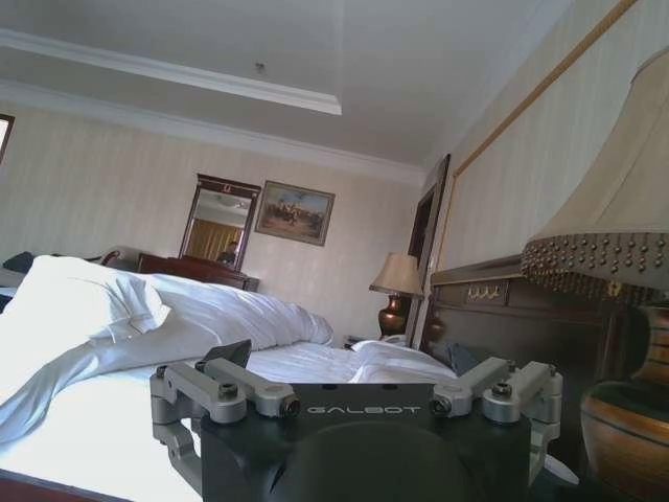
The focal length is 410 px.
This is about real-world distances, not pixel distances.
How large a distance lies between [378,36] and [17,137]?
14.630 ft

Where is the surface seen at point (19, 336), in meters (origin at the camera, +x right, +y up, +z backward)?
(-0.731, -0.193, -0.955)

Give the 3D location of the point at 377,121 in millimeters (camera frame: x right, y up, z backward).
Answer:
(423, 1184, -3668)

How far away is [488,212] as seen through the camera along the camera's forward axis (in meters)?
2.081

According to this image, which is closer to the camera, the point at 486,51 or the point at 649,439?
the point at 649,439

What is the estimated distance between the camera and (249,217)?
4.510 metres

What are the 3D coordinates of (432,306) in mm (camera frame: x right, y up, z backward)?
(654, -340, -2644)

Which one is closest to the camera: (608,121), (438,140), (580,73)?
(608,121)

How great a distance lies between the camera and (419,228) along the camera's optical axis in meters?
4.340

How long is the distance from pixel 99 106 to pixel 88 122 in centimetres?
23.4

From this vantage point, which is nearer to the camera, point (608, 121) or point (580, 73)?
point (608, 121)

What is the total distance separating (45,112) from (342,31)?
13.162 feet

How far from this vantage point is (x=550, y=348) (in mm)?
1151

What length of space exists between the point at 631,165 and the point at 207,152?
15.192 ft

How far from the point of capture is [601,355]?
3.030 ft

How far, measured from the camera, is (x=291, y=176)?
4.576 m

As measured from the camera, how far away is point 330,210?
452.5 cm

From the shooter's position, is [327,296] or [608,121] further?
[327,296]

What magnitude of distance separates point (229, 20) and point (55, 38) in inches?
77.09

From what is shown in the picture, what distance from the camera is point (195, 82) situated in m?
3.681

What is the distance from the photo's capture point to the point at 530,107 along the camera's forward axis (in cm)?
183.9

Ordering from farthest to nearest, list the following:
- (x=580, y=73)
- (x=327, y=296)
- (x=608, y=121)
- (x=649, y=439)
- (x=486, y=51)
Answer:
1. (x=327, y=296)
2. (x=486, y=51)
3. (x=580, y=73)
4. (x=608, y=121)
5. (x=649, y=439)

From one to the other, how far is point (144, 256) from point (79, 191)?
4.390 ft
